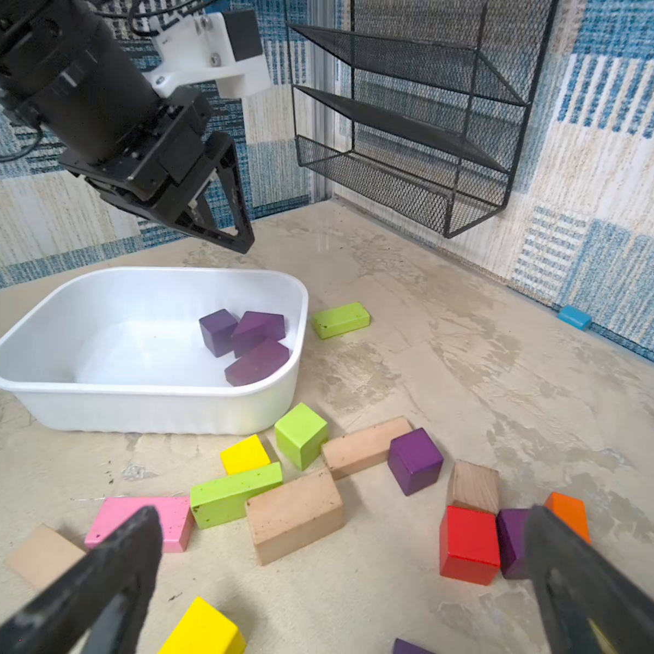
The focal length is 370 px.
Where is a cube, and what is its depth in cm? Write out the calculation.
Location: (415, 462)
Edges: (392, 472), (438, 448)
Size in pixels = √((438 - 392)² + (472 - 448)²) = 52 px
Actual size ≈ 3.9 cm
Distance from the camera = focal length · actual size / size in pixels = 370 · 3.9 / 52 = 27.8 cm
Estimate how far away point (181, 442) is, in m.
0.31
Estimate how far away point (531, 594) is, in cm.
23.1
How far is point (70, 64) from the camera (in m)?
0.17
